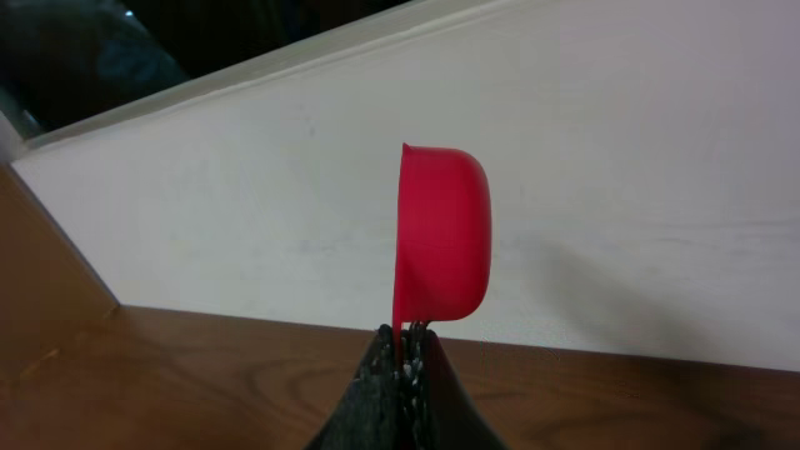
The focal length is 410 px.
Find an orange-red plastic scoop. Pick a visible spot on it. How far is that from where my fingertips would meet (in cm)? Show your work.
Where the fingertips would meet: pixel (395, 371), depth ~ 9.5 cm
Orange-red plastic scoop: pixel (443, 263), depth ~ 9.3 cm
Forward = object depth - fingertip depth = 9.3 - 9.5 = -0.2 cm
Right of the fingertips ~ 1.1 cm
Down from the fingertips ~ -2.6 cm
Total distance = sqrt(forward**2 + right**2 + down**2) = sqrt((-0.2)**2 + 1.1**2 + (-2.6)**2) = 2.8 cm
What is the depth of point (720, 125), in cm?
28.8
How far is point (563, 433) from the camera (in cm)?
37.1
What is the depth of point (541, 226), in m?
0.385
